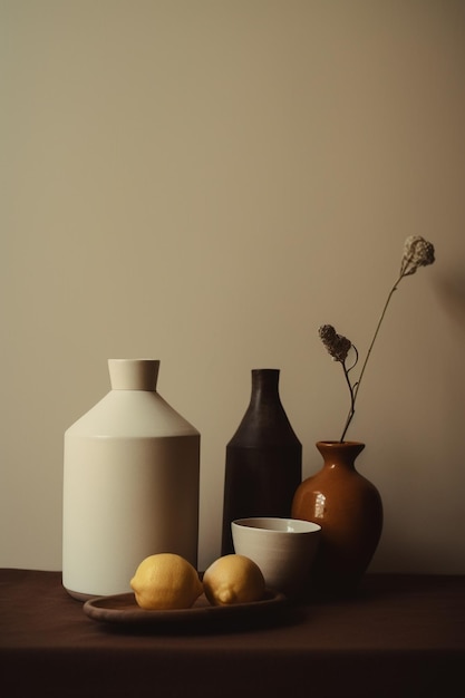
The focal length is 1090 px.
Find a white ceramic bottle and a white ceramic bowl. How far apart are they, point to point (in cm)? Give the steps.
White ceramic bottle: at (127, 484), depth ≈ 126.4 cm
White ceramic bowl: at (279, 550), depth ≈ 124.8 cm
Offset in the image plane ≈ 19.0 cm
Depth offset = 126.4 − 124.8 = 1.6 cm
Distance = √(offset in the image plane² + depth offset²) = √(19.0² + 1.6²) = 19.1 cm
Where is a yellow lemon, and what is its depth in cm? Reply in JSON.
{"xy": [165, 582], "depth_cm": 116.3}
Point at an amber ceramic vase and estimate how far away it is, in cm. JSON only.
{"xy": [340, 517], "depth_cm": 131.5}
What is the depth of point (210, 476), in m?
1.513
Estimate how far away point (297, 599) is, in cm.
127.8
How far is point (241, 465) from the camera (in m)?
1.381
